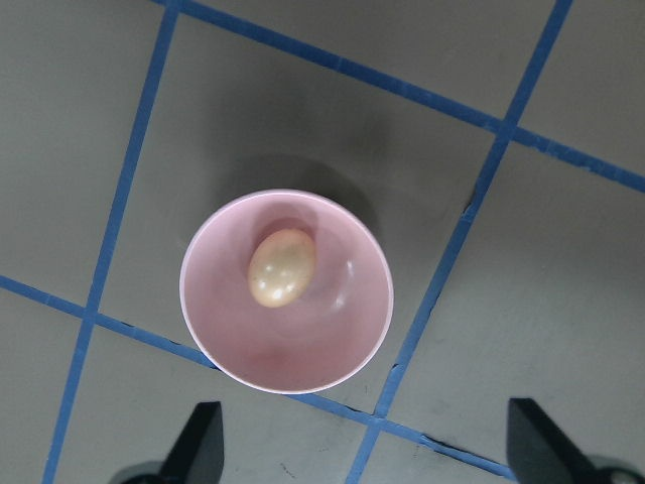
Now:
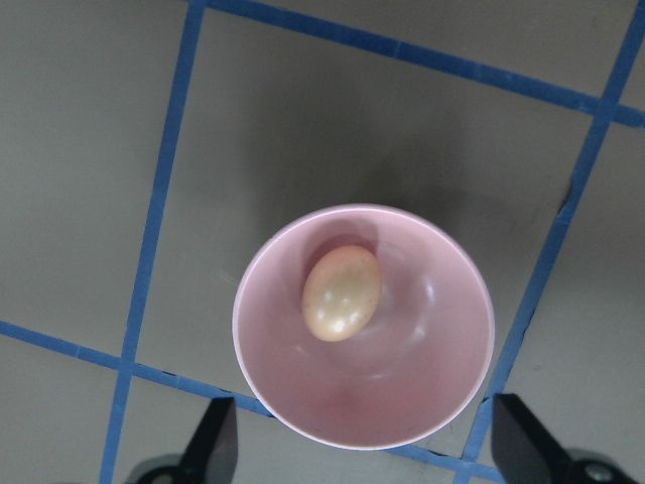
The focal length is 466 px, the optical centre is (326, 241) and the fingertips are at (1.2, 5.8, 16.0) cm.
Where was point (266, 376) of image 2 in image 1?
[209, 331]
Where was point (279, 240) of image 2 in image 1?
[226, 215]
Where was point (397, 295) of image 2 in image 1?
[327, 273]
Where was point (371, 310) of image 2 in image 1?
[306, 284]
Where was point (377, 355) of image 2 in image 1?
[307, 321]
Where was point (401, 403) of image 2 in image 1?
[319, 360]
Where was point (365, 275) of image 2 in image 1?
[303, 255]
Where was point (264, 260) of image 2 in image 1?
[212, 229]
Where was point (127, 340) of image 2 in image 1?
[92, 292]
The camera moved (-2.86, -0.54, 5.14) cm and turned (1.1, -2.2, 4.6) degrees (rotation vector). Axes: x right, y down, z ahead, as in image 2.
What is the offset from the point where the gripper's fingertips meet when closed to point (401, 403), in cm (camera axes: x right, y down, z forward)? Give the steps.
Match in image 1: (319, 360)
Lens distortion: small
Corrected for the turn = (319, 360) rotated by (-1.1, 2.2, -4.6) degrees = (347, 369)
Shift in x = 347 - 401 = -54 px
Pixels from centre = 347 - 326 = 21 px
Depth = (focal length · move right - pixels from centre · move ahead) / shift = (466 · (-2.86) - 21 · 5.14) / (-54) = (-1332.76 - 107.94) / (-54) = -1440.7 / (-54) = 26.7 cm
Right of the camera = (x - centre x) · depth / focal length = (401 - 326) · 26.7 / 466 = 4.3 cm
Down from the camera = (y - centre y) · depth / focal length = (403 - 241) · 26.7 / 466 = 9.3 cm
Offset = (right, down, depth) - fingertips = (4.3, 9.3, 26.7) - (1.2, 5.8, 16.0) = (3.1, 3.5, 10.7) cm
Would closing now pinch that exact spot? no
